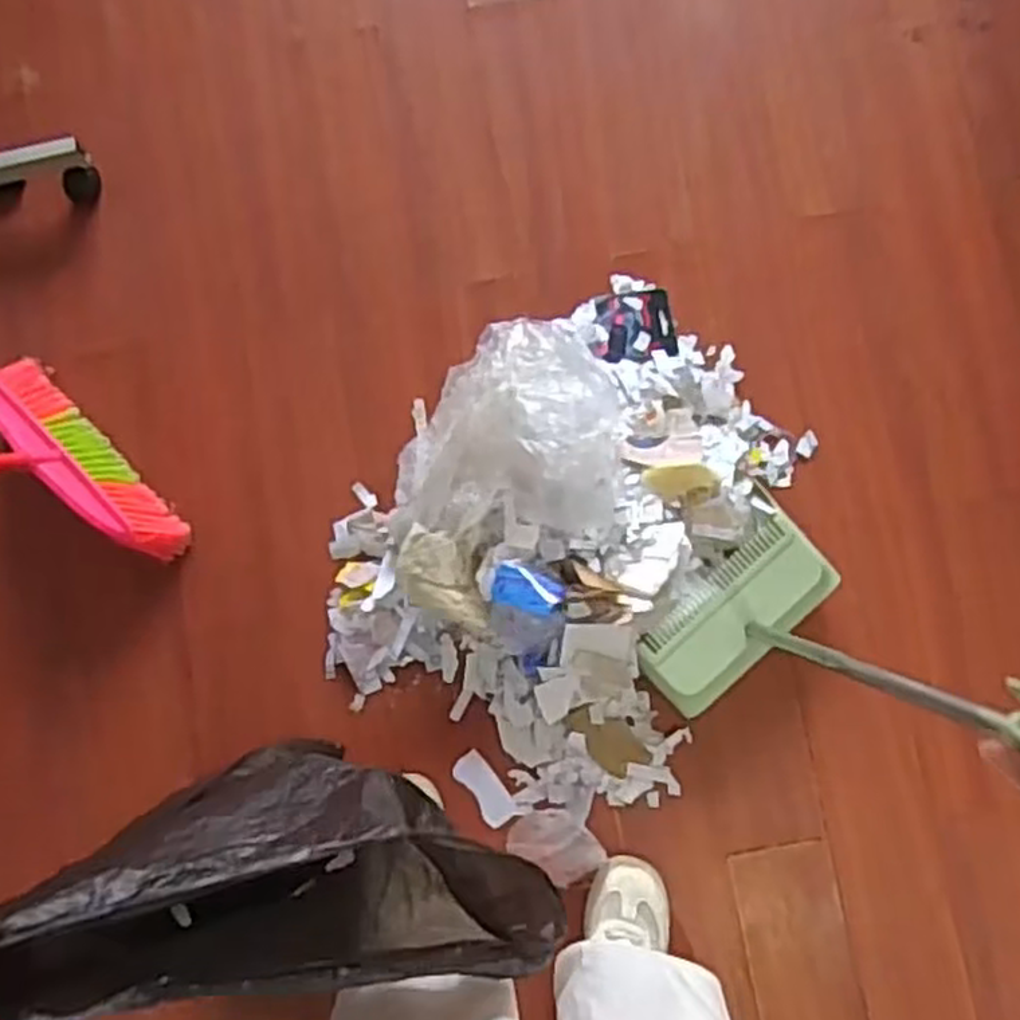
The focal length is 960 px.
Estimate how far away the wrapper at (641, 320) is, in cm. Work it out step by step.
Edges: (594, 322), (674, 323)
Actual size ≈ 10.5 cm
Size in pixels = √((674 - 594)² + (323 - 322)²) = 80 px
Distance = focal length · actual size / size in pixels = 960 · 10.5 / 80 = 126.0 cm
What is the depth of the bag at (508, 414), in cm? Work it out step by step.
Edges: (399, 456), (620, 456)
Actual size ≈ 27.5 cm
Size in pixels = 620 - 399 = 221 px
Distance = focal length · actual size / size in pixels = 960 · 27.5 / 221 = 119.5 cm
